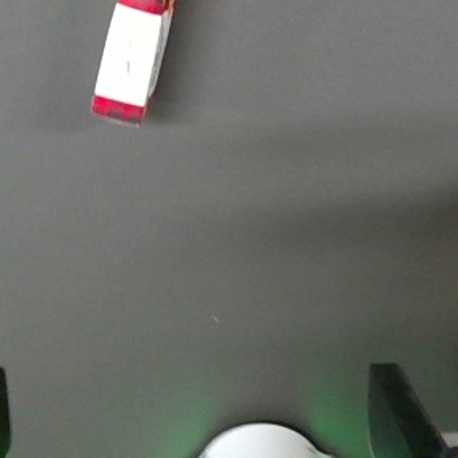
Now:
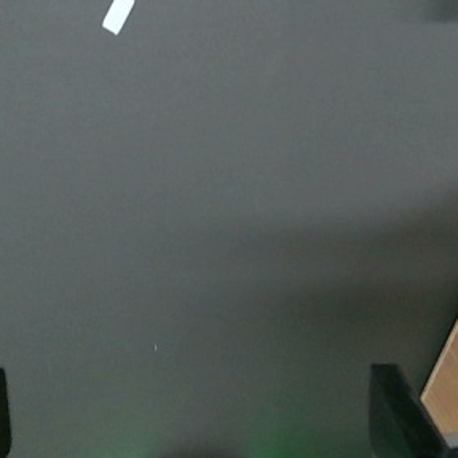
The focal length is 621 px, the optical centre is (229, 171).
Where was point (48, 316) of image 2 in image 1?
[107, 294]
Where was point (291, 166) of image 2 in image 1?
[346, 134]
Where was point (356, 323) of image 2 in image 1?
[415, 286]
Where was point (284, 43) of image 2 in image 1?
[337, 6]
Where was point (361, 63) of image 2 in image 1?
[419, 21]
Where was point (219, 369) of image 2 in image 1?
[278, 336]
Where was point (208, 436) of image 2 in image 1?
[269, 399]
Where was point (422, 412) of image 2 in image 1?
on the gripper
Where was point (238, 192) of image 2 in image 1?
[292, 163]
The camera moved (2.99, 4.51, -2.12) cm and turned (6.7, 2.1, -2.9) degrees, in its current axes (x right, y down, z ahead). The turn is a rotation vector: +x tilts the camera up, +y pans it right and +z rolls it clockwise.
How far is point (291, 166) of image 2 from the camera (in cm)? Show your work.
Same point in image 1: (346, 134)
Lens distortion: small
Corrected for the turn = (346, 134) rotated by (-6.7, -2.1, 2.9) degrees = (322, 212)
Parallax in y = 212 - 166 = 46 px
Pixels from centre = 212 - 171 = 41 px
Depth = (focal length * move down - pixels from centre * move ahead) / parallax = (621 * 4.51 - 41 * (-2.12)) / 46 = (2800.71 - (-86.92)) / 46 = 2887.63 / 46 = 62.8 cm
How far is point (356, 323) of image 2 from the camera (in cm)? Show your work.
Same point in image 1: (415, 286)
Lens distortion: small
Corrected for the turn = (415, 286) rotated by (-6.7, -2.1, 2.9) degrees = (388, 371)
Parallax in y = 371 - 323 = 48 px
Pixels from centre = 371 - 171 = 200 px
Depth = (focal length * move down - pixels from centre * move ahead) / parallax = (621 * 4.51 - 200 * (-2.12)) / 48 = (2800.71 - (-424)) / 48 = 3224.71 / 48 = 67.2 cm
